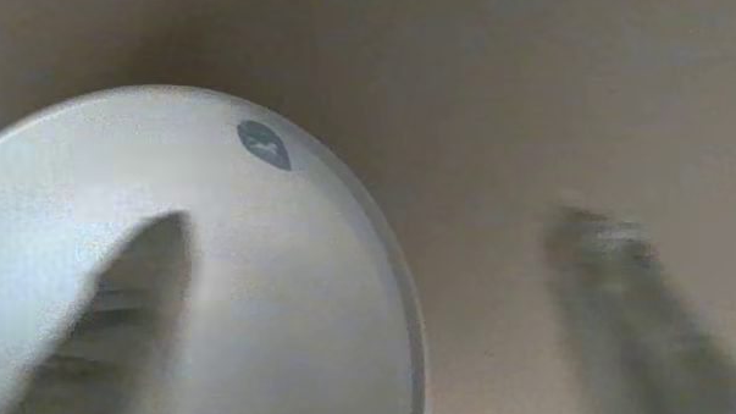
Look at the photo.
Estimate the distance between the camera and the dish at (260, 320). Reply in plain English. Answer: Its depth is about 7.0 inches.
What depth would a depth sensor at the camera report for the point at (295, 189)? Reply in plain English. Answer: Estimated at 6.1 inches.
How much is the distance from the dish at (260, 320) to the point at (193, 106)? Reply in plain English. Answer: Somewhere around 2.1 inches.
Work out how far the point at (424, 169) is from the point at (295, 189). Reply in plain English. Answer: 2.2 inches
Is it the point at (193, 106) or the point at (424, 169) that's farther from the camera? Reply in plain English. Answer: That would be the point at (424, 169).
